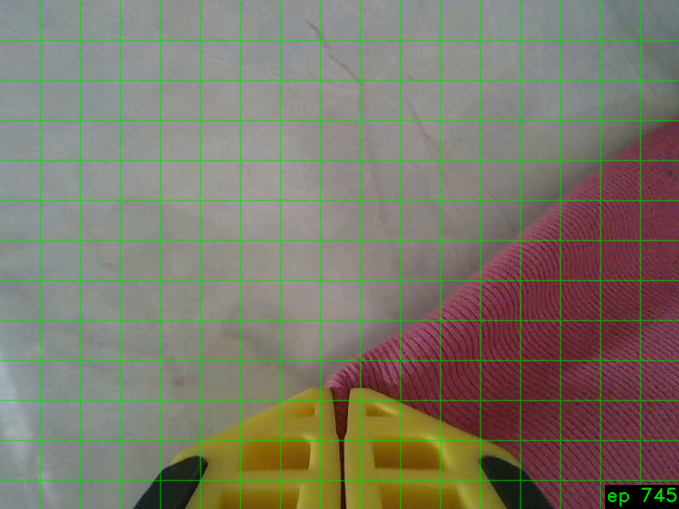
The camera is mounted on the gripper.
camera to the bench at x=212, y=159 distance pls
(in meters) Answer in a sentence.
The range from the camera to the bench at x=212, y=159 is 0.118 m.
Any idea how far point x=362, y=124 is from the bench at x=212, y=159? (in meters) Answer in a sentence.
The vector from point x=362, y=124 to the bench at x=212, y=159 has a length of 0.047 m.
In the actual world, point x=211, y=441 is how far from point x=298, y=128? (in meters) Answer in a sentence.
Measured point to point, point x=211, y=441 and point x=298, y=128 are 0.090 m apart.
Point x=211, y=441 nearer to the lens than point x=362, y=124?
Yes
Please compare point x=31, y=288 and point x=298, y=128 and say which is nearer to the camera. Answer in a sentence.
Comparing how far point x=31, y=288 and point x=298, y=128 are from the camera, the nearer is point x=31, y=288.
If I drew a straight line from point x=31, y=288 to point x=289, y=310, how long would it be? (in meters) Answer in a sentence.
A straight line from point x=31, y=288 to point x=289, y=310 would be 0.064 m long.
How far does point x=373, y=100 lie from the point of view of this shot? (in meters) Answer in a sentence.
Along the camera's viewing axis, point x=373, y=100 is 0.133 m out.
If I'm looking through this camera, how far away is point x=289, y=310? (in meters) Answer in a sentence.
In this image, the depth of point x=289, y=310 is roughly 0.114 m.
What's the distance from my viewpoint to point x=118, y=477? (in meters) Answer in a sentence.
Point x=118, y=477 lies at roughly 0.098 m from the camera.
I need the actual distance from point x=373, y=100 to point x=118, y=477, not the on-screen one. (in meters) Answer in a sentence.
The real-world distance between point x=373, y=100 and point x=118, y=477 is approximately 0.126 m.
